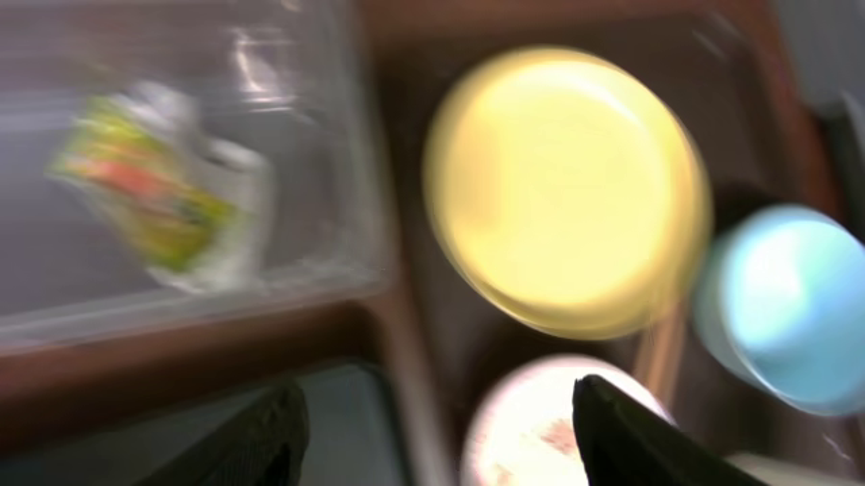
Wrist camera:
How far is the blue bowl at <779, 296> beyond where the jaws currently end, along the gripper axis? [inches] Approx. 7.7 in
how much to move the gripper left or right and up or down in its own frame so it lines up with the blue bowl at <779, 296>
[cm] Right 24.9 cm, then down 10.0 cm
